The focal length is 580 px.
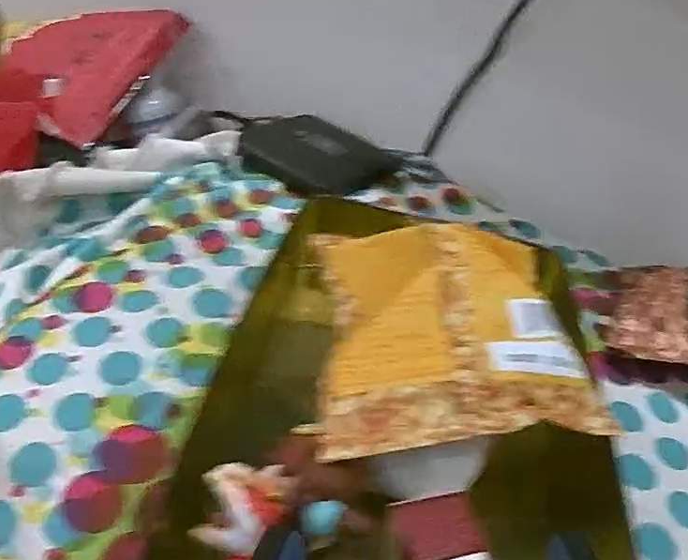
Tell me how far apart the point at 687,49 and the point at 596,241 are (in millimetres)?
186

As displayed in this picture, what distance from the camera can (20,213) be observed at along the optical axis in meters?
0.37

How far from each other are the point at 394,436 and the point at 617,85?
0.35 m

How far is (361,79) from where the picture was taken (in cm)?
50.7

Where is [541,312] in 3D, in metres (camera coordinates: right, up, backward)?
(0.080, -0.012, -0.226)

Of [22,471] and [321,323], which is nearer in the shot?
[22,471]

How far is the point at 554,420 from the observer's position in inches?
7.81

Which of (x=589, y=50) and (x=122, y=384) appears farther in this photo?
(x=589, y=50)

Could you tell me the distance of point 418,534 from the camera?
7.16 inches

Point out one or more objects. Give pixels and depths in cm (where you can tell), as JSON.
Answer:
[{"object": "red label", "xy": [453, 534], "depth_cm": 18.3}, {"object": "gold-lined box", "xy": [246, 393]}, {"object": "yellow snack packet", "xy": [453, 337], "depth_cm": 21.9}, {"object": "small toy", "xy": [246, 506], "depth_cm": 16.6}]

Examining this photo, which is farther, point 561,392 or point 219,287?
point 219,287

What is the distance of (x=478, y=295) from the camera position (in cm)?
23.1

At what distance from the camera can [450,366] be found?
0.686ft

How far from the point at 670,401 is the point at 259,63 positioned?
0.47 meters

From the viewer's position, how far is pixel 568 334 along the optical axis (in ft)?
0.91

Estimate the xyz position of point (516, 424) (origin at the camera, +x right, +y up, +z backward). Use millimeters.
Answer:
(62, -51, -194)

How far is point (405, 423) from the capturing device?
0.20m

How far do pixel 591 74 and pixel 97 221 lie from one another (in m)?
0.40
